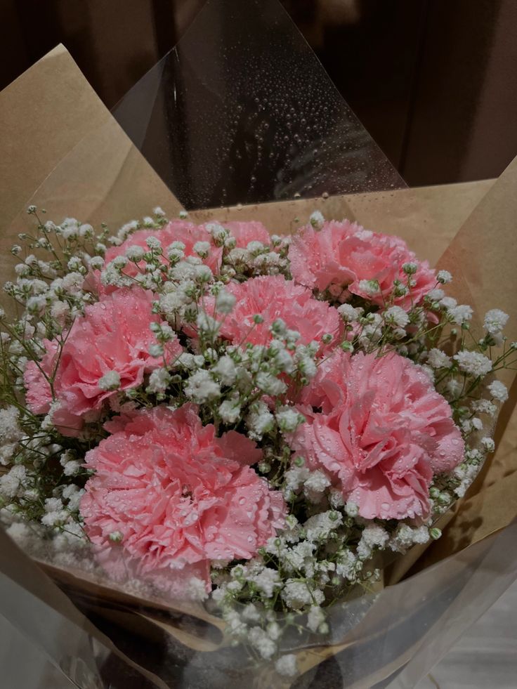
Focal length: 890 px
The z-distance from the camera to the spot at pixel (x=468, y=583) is 0.320 m.
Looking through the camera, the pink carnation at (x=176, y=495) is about 0.313 m away.
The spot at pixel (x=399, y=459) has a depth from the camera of 0.317 m.
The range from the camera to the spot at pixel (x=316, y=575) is 0.323 m.
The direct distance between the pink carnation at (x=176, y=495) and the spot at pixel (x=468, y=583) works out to 0.109 m.
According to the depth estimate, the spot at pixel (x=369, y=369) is 0.332 m from the camera.
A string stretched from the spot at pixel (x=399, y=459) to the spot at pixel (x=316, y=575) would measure 0.052 m.
